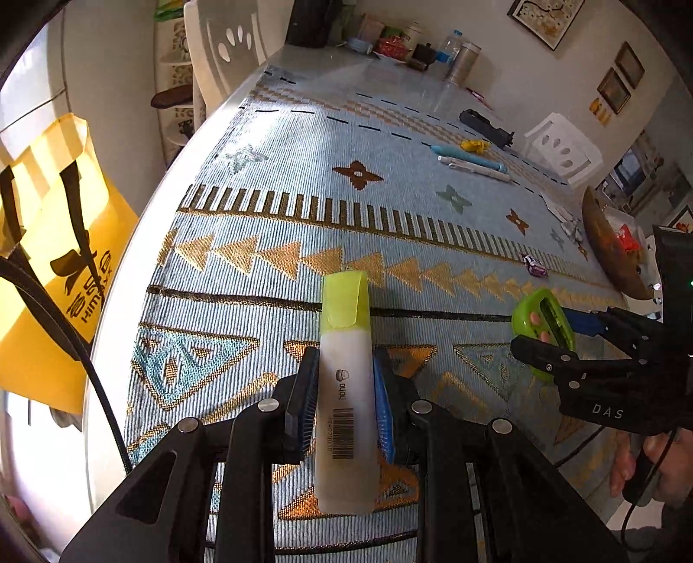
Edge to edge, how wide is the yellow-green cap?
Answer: 2.3 cm
